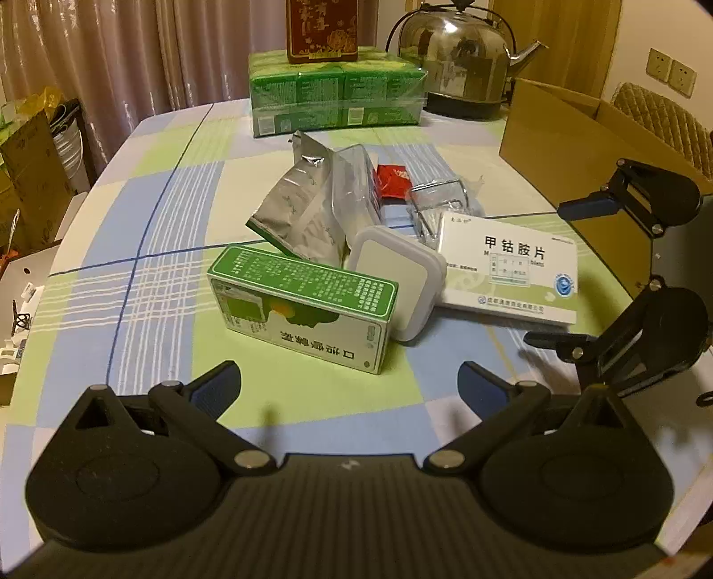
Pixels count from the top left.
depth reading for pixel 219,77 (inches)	45.3
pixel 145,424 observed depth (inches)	3.2
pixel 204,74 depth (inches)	44.2
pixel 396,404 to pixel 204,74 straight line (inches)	59.0
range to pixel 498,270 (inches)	9.1
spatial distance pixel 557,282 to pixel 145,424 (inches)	10.6
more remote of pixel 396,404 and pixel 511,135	pixel 511,135
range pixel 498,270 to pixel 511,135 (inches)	11.6
